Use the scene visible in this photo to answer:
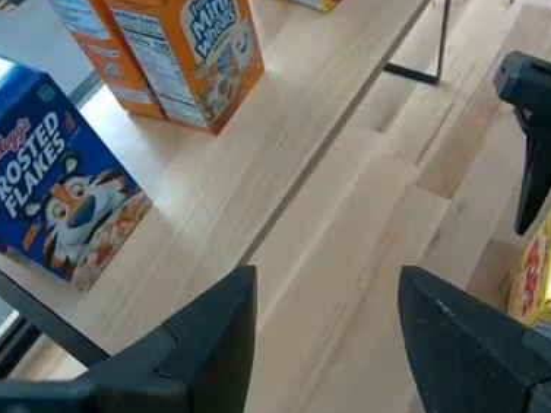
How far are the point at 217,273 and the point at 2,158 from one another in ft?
0.42

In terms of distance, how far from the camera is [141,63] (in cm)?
30.5

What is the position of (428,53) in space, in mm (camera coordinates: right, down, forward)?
(177, -177, 539)

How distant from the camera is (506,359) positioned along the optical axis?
0.207ft

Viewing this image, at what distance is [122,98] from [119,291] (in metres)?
0.14

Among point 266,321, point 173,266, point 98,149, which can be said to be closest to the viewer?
point 98,149

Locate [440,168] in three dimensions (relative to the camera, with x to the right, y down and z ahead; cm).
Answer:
(16.2, -3.7, 46.0)

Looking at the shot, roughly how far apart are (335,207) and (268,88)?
155 mm

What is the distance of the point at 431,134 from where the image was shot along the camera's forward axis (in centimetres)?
48.2

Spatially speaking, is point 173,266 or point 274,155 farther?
point 274,155

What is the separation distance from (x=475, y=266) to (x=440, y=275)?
0.03 m

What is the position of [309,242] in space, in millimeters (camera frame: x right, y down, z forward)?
(32, 35, 449)

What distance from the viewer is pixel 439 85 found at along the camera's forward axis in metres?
0.51

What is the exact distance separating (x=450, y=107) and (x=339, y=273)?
0.721ft

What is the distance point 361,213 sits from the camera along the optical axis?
1.486ft

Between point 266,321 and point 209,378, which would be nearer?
point 209,378

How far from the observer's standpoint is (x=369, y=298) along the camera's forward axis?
1.348 ft

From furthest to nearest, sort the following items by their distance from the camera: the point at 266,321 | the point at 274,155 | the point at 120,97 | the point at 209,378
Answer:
the point at 266,321, the point at 120,97, the point at 274,155, the point at 209,378

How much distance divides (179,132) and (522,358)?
0.31m

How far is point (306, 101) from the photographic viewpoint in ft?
1.12

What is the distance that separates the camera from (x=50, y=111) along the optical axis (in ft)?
0.76

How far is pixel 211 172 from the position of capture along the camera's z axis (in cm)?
32.5

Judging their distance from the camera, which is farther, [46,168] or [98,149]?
[98,149]
